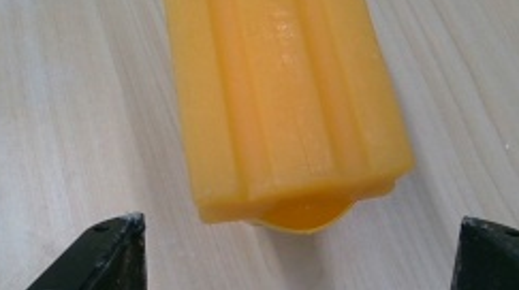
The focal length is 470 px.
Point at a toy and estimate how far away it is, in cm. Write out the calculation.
Location: (282, 82)
Edges: (177, 101), (386, 71)
Apparent span = √((386 − 177)² + (101 − 71)²) = 211 px
True span ≈ 7.0 cm
Depth = focal length × true span / apparent span = 470 × 7.0 / 211 = 15.6 cm
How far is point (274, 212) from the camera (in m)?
0.156
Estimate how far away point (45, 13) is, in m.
0.268
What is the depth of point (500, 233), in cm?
8.7
